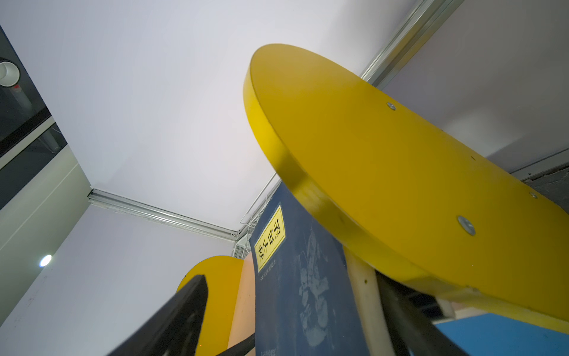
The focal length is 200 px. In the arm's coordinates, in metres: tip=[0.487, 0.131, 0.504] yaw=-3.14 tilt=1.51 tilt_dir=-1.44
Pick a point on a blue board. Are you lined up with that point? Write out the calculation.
Blue board: at (307, 319)
Going straight down, the gripper lands at: (322, 295)
Error right in the image ≈ -0.023 m
Error up in the image ≈ -0.001 m
Image right, in the arm's axes = (cos(yaw), sin(yaw)) = (cos(-3.14), sin(-3.14)) = (-1.000, -0.002)
Image up, in the arm's axes = (-sin(yaw), cos(yaw)) = (0.002, -1.000)
Move = error right · image right + error up · image up = -0.023 · (-1.000, -0.002) + (-0.001) · (0.002, -1.000) = (0.023, 0.001) m
New position = tip + move = (0.487, 0.131) + (0.023, 0.001) = (0.510, 0.132) m
Distance to move = √(0.023² + 0.001²) = 0.023 m
Lined up (within 0.02 m)? 0.023 ≥ 0.02, so no
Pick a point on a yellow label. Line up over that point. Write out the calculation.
Yellow label: at (271, 238)
Going straight down, the gripper lands at: (322, 295)
Error right in the image ≈ -0.055 m
Error up in the image ≈ 0.069 m
Image right, in the arm's axes = (cos(yaw), sin(yaw)) = (cos(-3.14), sin(-3.14)) = (-1.000, -0.002)
Image up, in the arm's axes = (-sin(yaw), cos(yaw)) = (0.002, -1.000)
Move = error right · image right + error up · image up = -0.055 · (-1.000, -0.002) + 0.069 · (0.002, -1.000) = (0.055, -0.069) m
New position = tip + move = (0.487, 0.131) + (0.055, -0.069) = (0.542, 0.062) m
Distance to move = √(0.055² + (-0.069)²) = 0.088 m
Already lined up (within 0.02 m)? 0.088 ≥ 0.02, so no
